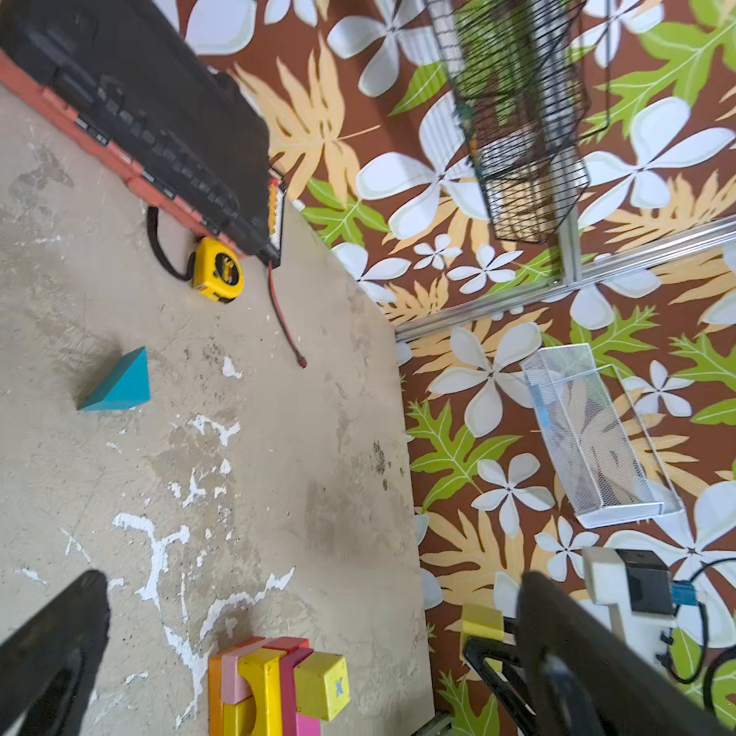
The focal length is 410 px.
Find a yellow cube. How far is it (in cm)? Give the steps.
Pixel: (321, 673)
Edge pixels: (295, 688), (348, 684)
Span in the image = sqrt((348 - 295)^2 + (688 - 684)^2) = 53 px
Real span: about 3.9 cm
Depth = focal length * real span / span in the image = 410 * 3.9 / 53 = 30.2 cm
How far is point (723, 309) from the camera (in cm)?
72.2
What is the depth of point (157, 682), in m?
0.296
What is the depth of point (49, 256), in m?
0.301
